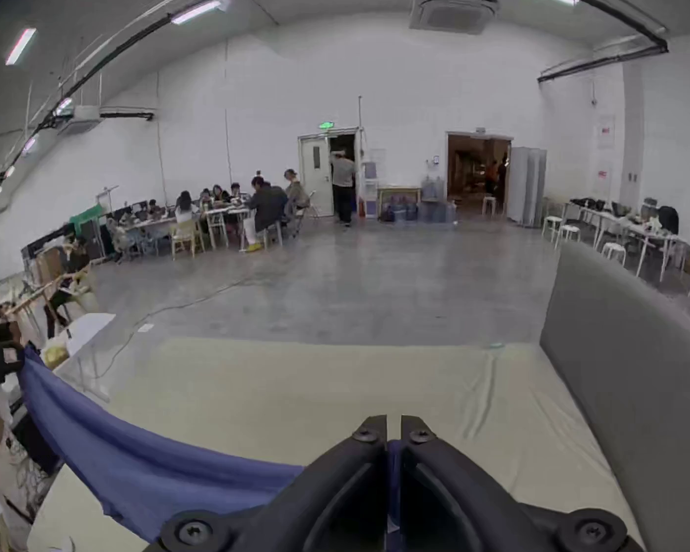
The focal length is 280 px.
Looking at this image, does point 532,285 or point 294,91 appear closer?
point 532,285

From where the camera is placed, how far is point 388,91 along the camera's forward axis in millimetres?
5531

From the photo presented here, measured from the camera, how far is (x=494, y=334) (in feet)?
6.547

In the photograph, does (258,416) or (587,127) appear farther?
(587,127)

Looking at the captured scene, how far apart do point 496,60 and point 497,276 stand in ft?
18.653

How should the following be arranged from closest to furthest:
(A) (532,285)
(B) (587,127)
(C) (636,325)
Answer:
(C) (636,325)
(A) (532,285)
(B) (587,127)

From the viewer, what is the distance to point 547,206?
16.683ft

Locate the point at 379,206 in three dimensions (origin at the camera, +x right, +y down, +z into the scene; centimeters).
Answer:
(76.6, -160.2, 624.3)

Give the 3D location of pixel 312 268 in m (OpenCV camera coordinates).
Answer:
(-0.432, -0.108, 3.764)

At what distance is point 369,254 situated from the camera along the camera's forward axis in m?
4.121

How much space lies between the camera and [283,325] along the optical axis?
7.994 feet

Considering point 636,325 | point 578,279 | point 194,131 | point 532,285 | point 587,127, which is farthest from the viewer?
point 194,131

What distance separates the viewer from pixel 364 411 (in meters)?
0.885

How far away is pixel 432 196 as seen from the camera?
19.621 ft

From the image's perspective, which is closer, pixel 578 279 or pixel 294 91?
pixel 578 279

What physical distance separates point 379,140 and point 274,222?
125.96 inches

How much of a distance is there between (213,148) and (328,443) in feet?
25.585

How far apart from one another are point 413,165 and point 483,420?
6211mm

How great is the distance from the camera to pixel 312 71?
5560mm

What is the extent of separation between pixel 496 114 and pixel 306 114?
14.638 ft

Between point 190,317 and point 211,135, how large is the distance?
231.01 inches

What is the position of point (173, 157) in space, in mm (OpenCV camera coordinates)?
(-4997, -3390, 6747)

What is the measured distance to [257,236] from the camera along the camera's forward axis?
4827 millimetres
